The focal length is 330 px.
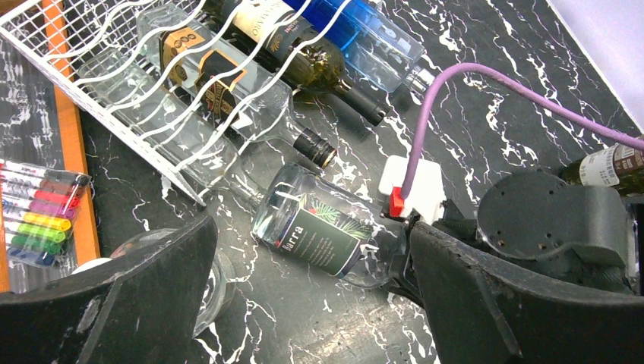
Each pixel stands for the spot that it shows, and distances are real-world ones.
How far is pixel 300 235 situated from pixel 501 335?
25.5 cm

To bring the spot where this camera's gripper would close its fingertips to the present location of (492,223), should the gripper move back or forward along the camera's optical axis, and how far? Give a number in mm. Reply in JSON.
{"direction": "forward", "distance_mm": 61}

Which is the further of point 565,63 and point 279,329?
point 565,63

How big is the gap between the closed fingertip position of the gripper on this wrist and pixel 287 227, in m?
0.177

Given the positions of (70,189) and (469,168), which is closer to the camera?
(70,189)

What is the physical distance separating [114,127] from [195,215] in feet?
0.492

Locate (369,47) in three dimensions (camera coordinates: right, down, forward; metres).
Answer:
(0.070, -0.182, 0.430)

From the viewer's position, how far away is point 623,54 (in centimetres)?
56.4

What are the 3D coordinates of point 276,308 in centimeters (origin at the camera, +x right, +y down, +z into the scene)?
(-4.6, 14.4, 38.3)

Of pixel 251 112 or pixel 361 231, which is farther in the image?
pixel 251 112

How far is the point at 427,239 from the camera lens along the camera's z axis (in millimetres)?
128

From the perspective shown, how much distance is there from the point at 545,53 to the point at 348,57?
36.9cm

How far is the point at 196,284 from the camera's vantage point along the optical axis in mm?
126

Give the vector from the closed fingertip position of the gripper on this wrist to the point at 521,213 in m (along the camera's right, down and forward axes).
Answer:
(0.129, 0.000, 0.052)

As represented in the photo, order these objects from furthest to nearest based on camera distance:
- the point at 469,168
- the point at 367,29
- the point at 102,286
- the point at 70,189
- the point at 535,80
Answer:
the point at 535,80
the point at 469,168
the point at 367,29
the point at 70,189
the point at 102,286

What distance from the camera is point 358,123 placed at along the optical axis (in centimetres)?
46.7

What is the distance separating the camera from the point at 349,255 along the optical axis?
0.329 meters

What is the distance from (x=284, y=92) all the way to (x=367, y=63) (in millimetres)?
134

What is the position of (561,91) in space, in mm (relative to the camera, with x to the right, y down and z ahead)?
(408, -157, 539)

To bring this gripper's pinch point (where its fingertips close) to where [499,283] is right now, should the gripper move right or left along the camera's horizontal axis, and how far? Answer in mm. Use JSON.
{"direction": "right", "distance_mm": 46}

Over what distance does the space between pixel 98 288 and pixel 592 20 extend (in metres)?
0.816

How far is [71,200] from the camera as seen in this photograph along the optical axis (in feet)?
1.163

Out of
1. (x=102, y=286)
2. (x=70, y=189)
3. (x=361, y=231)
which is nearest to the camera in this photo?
(x=102, y=286)

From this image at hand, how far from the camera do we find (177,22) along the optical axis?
0.384 metres

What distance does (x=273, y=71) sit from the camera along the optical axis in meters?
0.429

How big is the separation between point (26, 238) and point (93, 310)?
36.9cm

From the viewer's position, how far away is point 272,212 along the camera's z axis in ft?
1.068
